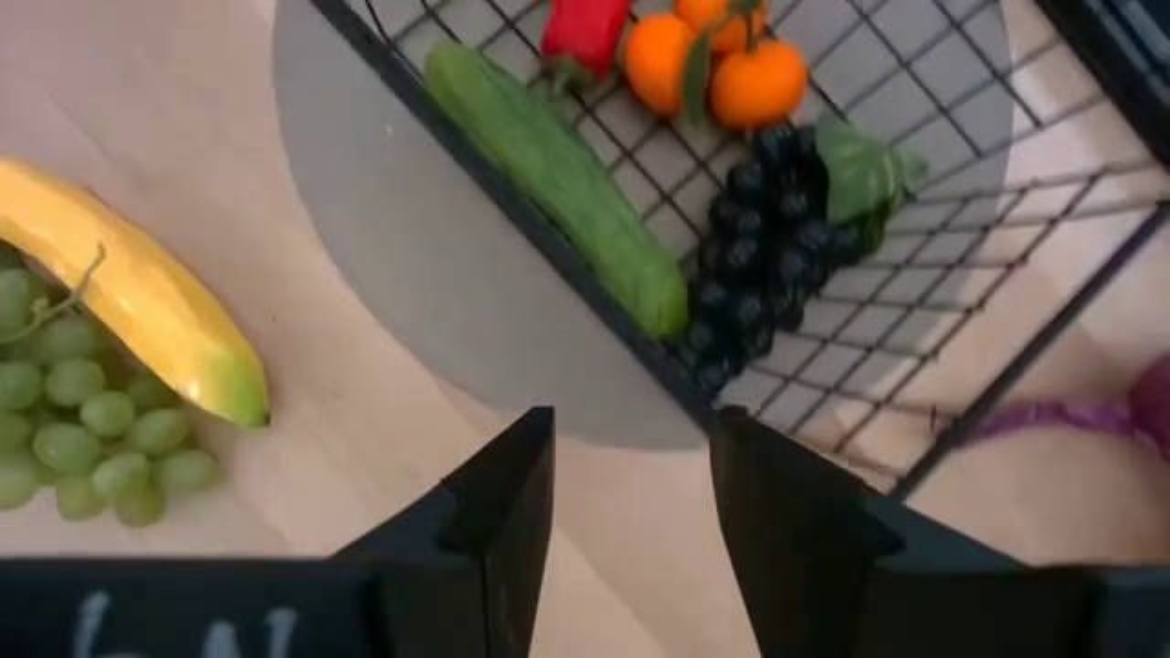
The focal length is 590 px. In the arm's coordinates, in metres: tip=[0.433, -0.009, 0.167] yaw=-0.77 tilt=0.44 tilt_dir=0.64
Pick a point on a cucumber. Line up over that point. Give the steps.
Cucumber: pixel (514, 125)
Where the gripper would land: (582, 394)
Error right in the picture ≈ -0.031 m
Error up in the picture ≈ 0.114 m
Picture right, in the arm's axes = (cos(yaw), sin(yaw)) = (cos(-0.77), sin(-0.77)) = (0.718, -0.696)
Picture up, in the arm's axes = (-sin(yaw), cos(yaw)) = (0.696, 0.718)
Move = error right × picture right + error up × picture up = -0.031 × (0.718, -0.696) + 0.114 × (0.696, 0.718) = (0.057, 0.103) m
Goal = tip + move = (0.433, -0.009) + (0.057, 0.103) = (0.490, 0.094) m
Length of the move = √(0.057² + 0.103²) = 0.118 m
Lined up already (within 0.02 m)? 0.118 ≥ 0.02, so no
